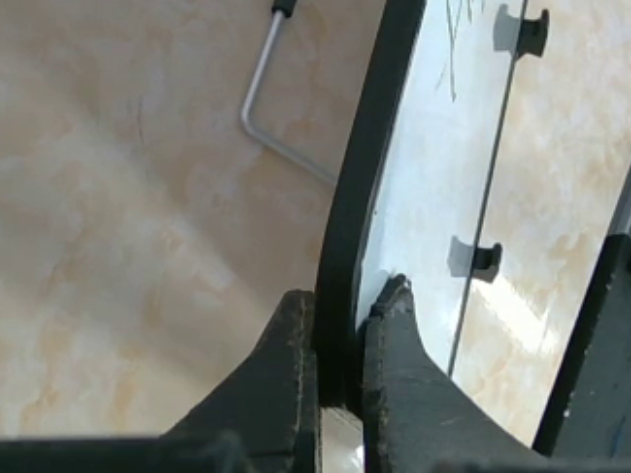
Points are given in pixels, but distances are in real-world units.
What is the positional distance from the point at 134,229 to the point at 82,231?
2.1cm

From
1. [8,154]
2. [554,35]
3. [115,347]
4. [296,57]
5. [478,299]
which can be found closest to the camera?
[8,154]

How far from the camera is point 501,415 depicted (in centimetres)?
45.1

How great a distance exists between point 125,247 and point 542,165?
30.2 centimetres

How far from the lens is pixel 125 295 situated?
29.7 cm

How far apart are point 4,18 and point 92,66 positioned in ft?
0.116

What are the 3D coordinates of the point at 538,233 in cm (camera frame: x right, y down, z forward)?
(14.5, -0.2, 48.8)

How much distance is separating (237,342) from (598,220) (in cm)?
32.2

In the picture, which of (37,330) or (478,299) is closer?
(37,330)

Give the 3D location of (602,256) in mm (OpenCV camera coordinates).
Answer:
(210, 15, 548)

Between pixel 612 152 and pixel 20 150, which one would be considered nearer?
pixel 20 150

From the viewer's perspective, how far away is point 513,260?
468 mm

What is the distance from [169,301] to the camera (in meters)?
0.310

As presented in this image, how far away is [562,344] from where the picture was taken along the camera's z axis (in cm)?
49.9

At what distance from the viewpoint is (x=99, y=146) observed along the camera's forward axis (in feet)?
0.960

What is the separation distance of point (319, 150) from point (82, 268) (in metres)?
0.130

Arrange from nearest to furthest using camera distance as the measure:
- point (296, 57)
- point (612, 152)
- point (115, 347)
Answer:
point (115, 347)
point (296, 57)
point (612, 152)

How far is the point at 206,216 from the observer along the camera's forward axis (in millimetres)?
323

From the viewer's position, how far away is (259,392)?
0.089 metres

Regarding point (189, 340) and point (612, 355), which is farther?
point (612, 355)

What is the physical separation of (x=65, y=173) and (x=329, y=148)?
0.134 metres

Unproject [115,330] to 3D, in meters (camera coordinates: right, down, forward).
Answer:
(-0.076, 0.036, 0.294)

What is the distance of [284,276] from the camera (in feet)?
1.142
